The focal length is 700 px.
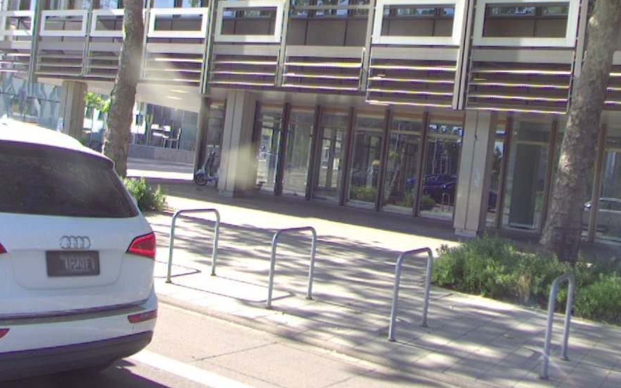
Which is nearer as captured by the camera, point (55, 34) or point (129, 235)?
point (129, 235)

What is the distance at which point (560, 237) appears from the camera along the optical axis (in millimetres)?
10633

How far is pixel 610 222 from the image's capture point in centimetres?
2251

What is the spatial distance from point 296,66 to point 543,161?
9596 mm

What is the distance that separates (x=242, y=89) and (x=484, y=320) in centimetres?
1331

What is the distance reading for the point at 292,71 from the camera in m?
19.3

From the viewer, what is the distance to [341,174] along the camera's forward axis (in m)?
27.4

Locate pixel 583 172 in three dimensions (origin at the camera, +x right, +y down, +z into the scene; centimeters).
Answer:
(412, -30, 1045)

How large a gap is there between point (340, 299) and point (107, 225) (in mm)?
5166

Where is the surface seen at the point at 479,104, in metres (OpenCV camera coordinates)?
(4.11, -2.10, 16.88)

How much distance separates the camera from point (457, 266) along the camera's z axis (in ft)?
33.5

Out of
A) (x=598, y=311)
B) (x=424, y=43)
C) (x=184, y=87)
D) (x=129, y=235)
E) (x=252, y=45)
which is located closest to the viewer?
(x=129, y=235)

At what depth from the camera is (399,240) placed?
1530 cm

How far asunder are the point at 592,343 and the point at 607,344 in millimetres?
171

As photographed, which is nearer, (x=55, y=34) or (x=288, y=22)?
(x=288, y=22)

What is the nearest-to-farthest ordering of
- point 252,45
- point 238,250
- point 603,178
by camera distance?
point 238,250
point 603,178
point 252,45

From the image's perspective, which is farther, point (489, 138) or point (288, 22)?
point (288, 22)

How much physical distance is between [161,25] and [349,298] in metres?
15.6

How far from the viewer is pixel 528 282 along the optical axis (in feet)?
31.5

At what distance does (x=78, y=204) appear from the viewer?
391cm

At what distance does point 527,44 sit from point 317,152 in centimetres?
903

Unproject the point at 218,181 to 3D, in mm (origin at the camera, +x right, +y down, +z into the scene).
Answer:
(-3081, -401, 23542)

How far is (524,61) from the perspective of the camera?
15002mm
